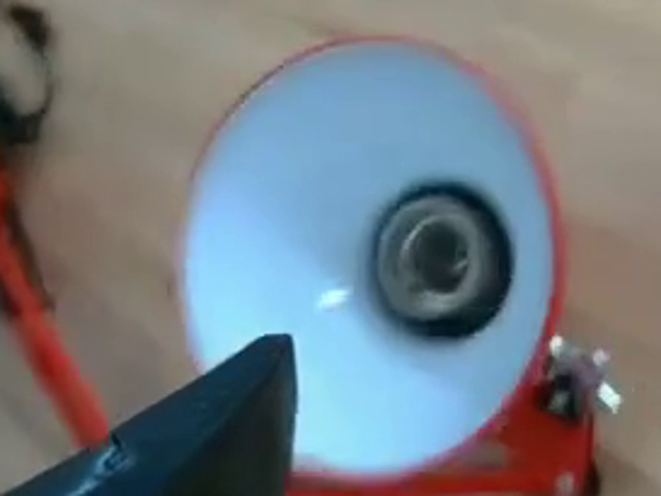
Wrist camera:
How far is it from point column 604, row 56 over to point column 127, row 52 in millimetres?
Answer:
They're about 329 millimetres apart.
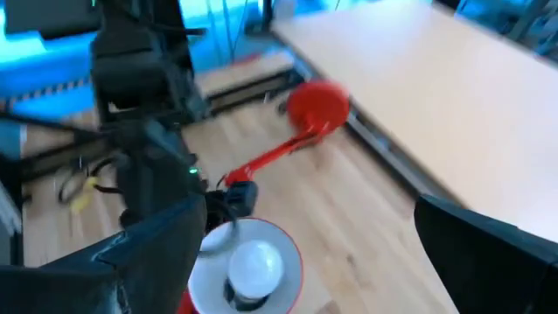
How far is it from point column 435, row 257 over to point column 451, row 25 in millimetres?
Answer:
They're about 1333 millimetres apart.
